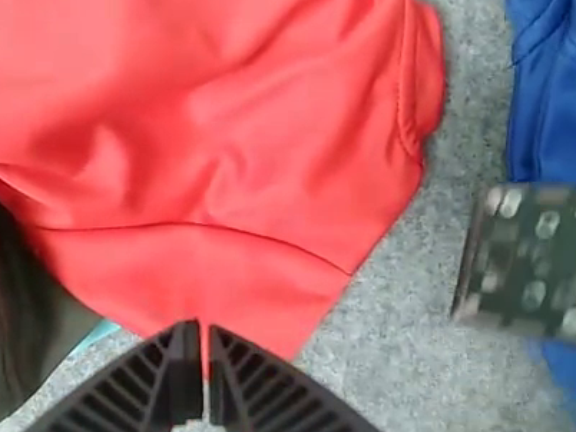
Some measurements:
I need the actual distance from the red shirt @ 142,97 to the dark shirt @ 0,298, not the on-screen one.

7.0 centimetres

Estimate depth: the dark shirt @ 0,298.

18.0 centimetres

is point 530,374 behind the red shirt @ 142,97 depth-wise

yep

Point 432,9 and point 539,116: distance?

5.2 centimetres

How far is point 530,374 away from point 9,302?

18.1 centimetres

Which one is deeper in the image, point 360,96 or point 9,302?

point 360,96

